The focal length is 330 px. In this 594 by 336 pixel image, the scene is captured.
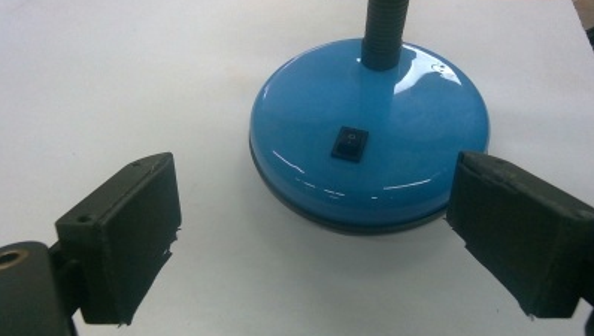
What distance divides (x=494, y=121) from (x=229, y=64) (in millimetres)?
197

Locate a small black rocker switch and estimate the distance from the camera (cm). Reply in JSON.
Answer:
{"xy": [349, 144], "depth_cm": 17.2}

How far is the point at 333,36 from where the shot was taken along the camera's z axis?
0.902 ft

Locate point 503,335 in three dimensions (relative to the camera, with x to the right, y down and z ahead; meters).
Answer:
(0.087, 0.071, 0.137)

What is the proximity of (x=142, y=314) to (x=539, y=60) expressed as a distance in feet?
0.993

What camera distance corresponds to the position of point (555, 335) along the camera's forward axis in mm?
136

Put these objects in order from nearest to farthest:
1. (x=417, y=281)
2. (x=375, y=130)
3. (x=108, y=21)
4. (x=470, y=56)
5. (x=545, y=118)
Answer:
(x=417, y=281) < (x=375, y=130) < (x=545, y=118) < (x=470, y=56) < (x=108, y=21)

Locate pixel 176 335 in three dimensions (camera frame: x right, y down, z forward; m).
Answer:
(-0.055, 0.077, 0.146)

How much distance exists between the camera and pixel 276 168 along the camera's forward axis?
17.4cm

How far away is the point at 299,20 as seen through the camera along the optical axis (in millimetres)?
295

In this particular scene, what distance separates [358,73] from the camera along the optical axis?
0.205 meters

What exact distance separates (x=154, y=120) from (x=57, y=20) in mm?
219

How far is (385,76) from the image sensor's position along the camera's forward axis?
20.2 cm

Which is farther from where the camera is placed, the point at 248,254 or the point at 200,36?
the point at 200,36

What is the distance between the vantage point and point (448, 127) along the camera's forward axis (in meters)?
0.176

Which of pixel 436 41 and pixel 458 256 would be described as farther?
pixel 436 41

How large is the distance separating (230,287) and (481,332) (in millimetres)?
114

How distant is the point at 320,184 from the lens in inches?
6.45
